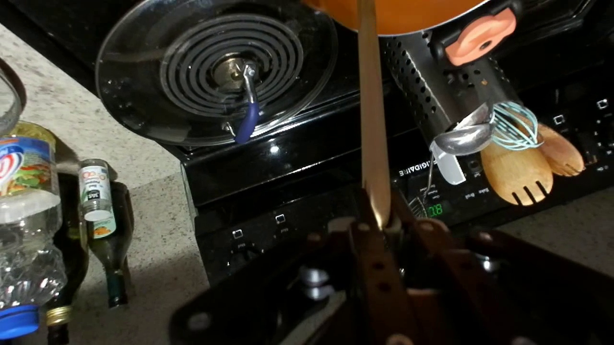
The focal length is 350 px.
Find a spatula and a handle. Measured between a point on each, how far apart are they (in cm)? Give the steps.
Spatula: pixel (516, 169), depth ~ 39.2 cm
Handle: pixel (248, 123), depth ~ 42.2 cm
Difference across the image ~ 30.9 cm
Depth difference = 42.2 - 39.2 = 3.0 cm
Total distance = sqrt(difference across the image**2 + depth difference**2) = sqrt(30.9**2 + 3.0**2) = 31.0 cm
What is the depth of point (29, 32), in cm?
32.9
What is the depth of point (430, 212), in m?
0.553
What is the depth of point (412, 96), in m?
0.456
